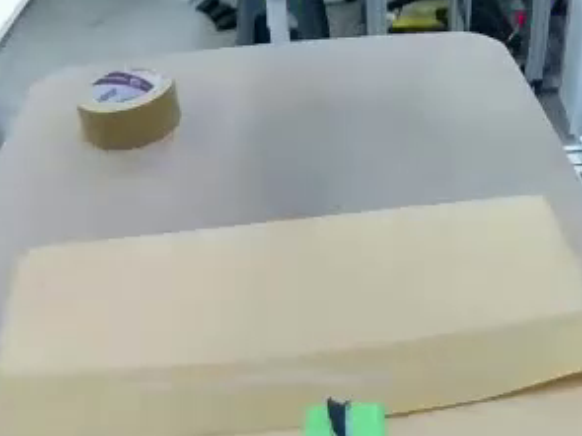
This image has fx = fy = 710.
Q: Planning a pinch grasp: is the tape roll narrower than the 8 centimeters finger gap? Yes or no?
A: No
Q: Please compute the straight-line distance between the tape roll at column 131, row 109 and the box at column 298, row 358. In cm, please. No need to be exact. Number only.
A: 41
Q: Compare the tape roll with the box: which one is closer to the camera?
A: box
